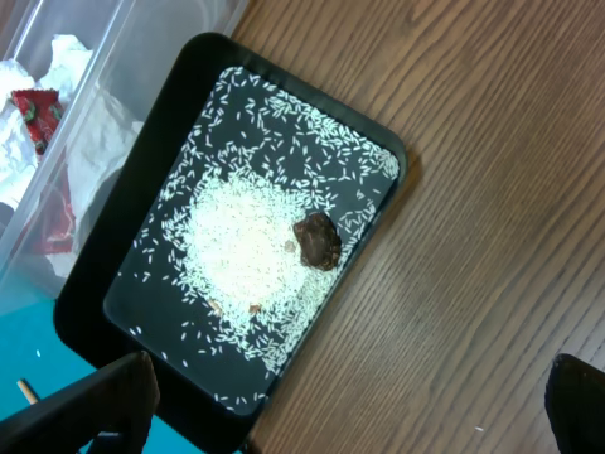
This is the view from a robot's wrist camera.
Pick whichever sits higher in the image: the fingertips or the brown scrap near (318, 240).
The brown scrap near (318, 240).
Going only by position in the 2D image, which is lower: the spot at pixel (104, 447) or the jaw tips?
The spot at pixel (104, 447).
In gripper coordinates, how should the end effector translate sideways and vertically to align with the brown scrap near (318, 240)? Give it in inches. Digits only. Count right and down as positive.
-1.0, 2.5
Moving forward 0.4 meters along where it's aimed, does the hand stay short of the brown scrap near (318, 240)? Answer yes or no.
No.
